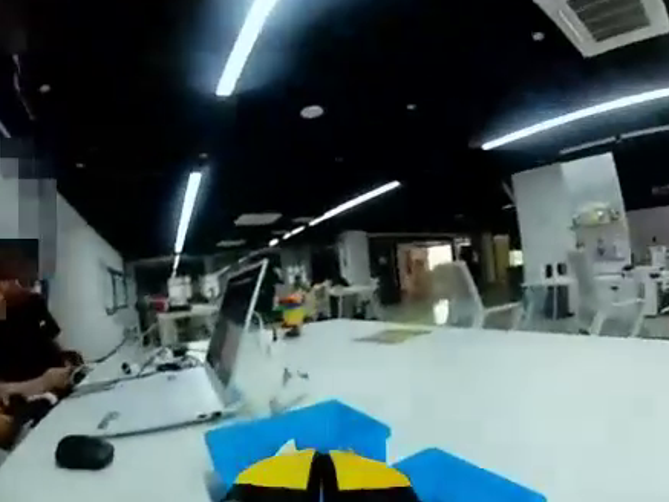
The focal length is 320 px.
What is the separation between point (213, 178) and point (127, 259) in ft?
8.824

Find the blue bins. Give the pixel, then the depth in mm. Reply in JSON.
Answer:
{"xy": [297, 432], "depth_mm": 333}

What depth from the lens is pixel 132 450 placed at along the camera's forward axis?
319 mm

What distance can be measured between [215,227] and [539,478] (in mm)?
5688

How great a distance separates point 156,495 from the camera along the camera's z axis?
0.226 metres

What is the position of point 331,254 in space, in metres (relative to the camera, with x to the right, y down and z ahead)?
(-0.047, 0.059, 5.086)

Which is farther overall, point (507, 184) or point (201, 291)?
point (201, 291)

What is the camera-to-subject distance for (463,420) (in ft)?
1.195

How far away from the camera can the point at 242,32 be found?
1.717m

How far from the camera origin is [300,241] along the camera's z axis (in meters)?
5.183

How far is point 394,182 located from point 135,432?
16.111 feet

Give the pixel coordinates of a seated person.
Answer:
(14,366)

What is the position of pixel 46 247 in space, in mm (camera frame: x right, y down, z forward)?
(-3438, -216, 2743)

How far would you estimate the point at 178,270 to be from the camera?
530.2 centimetres

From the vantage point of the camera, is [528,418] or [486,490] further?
[528,418]

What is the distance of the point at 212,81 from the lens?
2.360m

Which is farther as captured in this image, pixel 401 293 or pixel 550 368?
pixel 401 293

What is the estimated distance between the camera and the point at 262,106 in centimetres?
286.1

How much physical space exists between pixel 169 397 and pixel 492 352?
70.9cm
